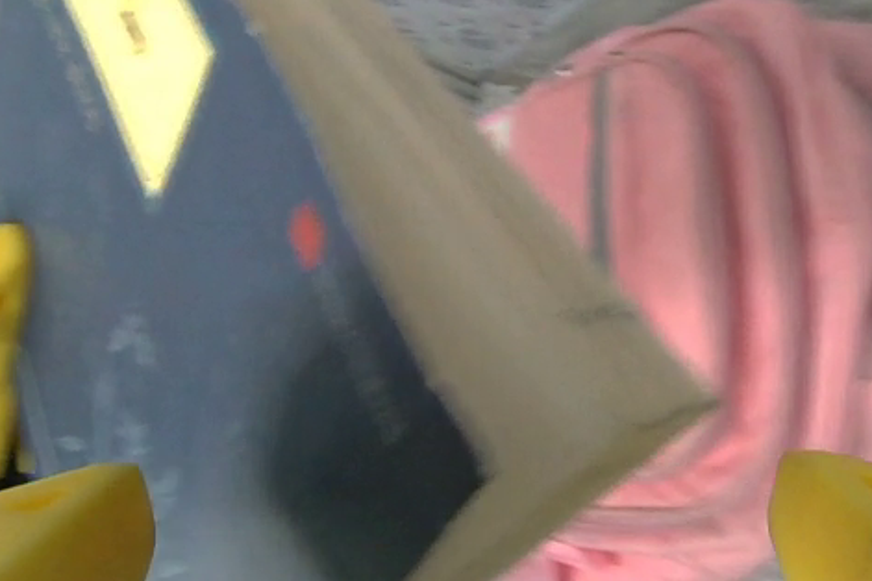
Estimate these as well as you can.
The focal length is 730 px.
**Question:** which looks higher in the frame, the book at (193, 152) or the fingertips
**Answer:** the book at (193, 152)

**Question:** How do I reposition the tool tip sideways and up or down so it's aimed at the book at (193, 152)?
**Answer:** 43 millimetres to the left and 32 millimetres up

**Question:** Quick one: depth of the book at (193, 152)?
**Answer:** about 116 millimetres

